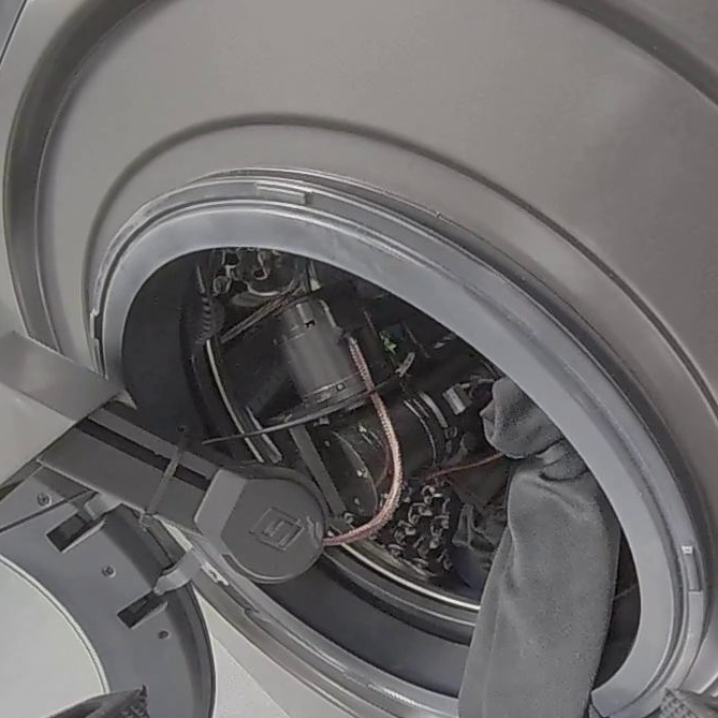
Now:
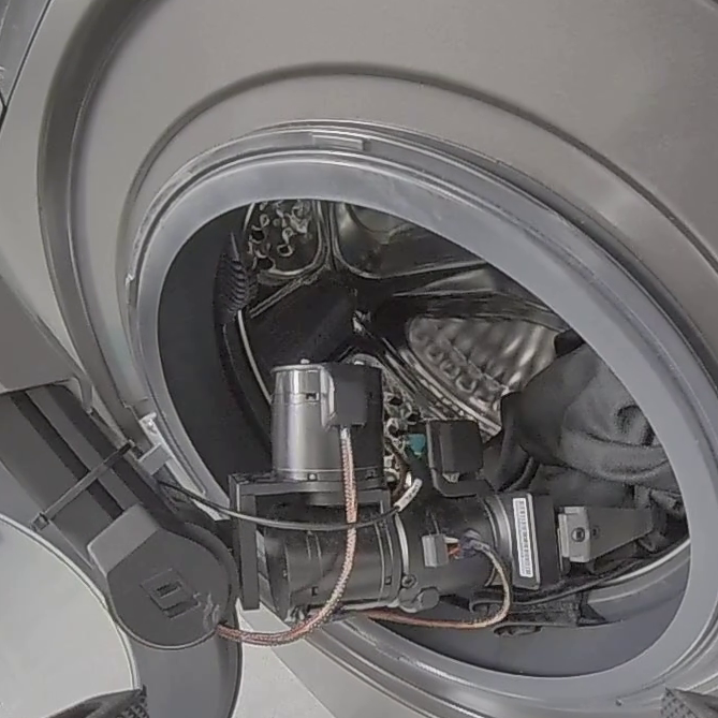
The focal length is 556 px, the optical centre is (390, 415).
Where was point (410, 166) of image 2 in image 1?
[352, 220]
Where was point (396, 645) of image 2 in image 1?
[362, 671]
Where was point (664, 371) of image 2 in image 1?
[606, 426]
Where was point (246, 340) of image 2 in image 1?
[215, 369]
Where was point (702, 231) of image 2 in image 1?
[642, 288]
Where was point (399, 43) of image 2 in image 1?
[340, 96]
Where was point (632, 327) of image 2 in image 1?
[574, 382]
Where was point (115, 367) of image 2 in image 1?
hidden
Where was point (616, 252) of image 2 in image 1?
[557, 308]
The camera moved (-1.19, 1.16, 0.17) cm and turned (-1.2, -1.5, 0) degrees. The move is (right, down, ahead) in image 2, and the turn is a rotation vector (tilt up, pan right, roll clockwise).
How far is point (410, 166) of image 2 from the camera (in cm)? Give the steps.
In image 1: (352, 220)
Lens distortion: too large to triangulate
Depth ≈ 14.9 cm
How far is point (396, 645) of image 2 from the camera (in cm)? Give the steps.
In image 1: (362, 671)
Lens distortion: too large to triangulate
Depth ≈ 37.1 cm
